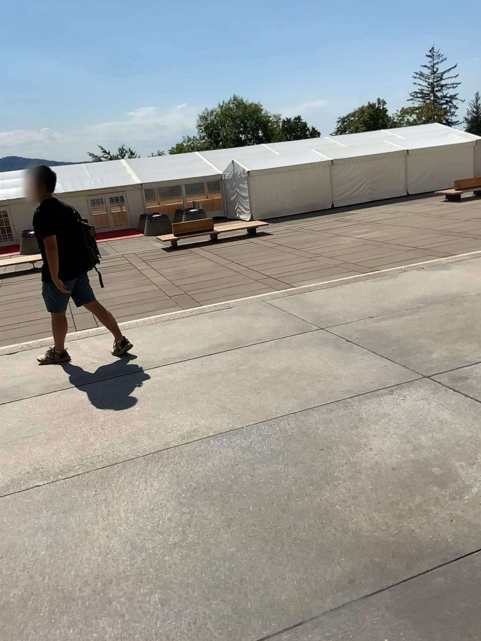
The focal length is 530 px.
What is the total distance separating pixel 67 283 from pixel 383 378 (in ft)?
8.79

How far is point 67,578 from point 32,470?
0.96 m

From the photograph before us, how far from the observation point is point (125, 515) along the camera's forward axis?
2395 millimetres

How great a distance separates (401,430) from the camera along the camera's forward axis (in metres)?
2.83

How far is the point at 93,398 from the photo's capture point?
3.78m

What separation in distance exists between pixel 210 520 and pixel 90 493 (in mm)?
700

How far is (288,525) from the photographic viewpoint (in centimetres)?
218

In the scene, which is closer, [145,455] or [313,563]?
[313,563]

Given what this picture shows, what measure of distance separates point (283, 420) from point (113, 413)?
1194 mm

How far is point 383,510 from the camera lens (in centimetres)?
220

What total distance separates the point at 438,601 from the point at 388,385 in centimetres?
175

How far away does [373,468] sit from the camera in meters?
2.52

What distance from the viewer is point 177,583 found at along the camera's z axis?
1.95m

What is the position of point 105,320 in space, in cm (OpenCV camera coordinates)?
(-116, 6, 459)

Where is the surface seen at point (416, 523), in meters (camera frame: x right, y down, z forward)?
(0.70, 0.83, 2.11)

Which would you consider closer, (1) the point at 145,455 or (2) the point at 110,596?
(2) the point at 110,596

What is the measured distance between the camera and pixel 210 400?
354 cm

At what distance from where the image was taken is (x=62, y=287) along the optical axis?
4.47 m

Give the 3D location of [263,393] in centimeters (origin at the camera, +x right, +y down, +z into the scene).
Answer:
(16, 53, 354)

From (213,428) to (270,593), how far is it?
1358 millimetres
